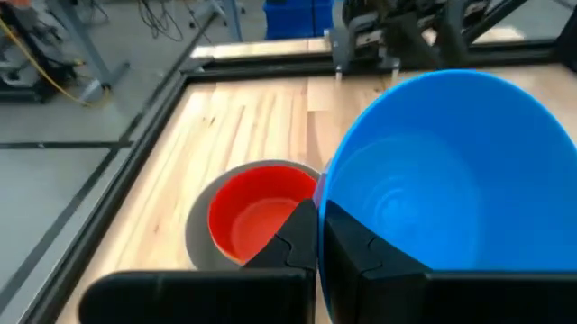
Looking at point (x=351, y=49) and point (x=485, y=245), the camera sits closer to point (x=485, y=245).
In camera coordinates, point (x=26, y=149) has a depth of 219.1 cm.
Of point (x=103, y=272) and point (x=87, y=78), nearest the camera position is point (x=103, y=272).
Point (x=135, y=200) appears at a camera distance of 40.6 cm.
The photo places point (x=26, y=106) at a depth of 267.1 cm.
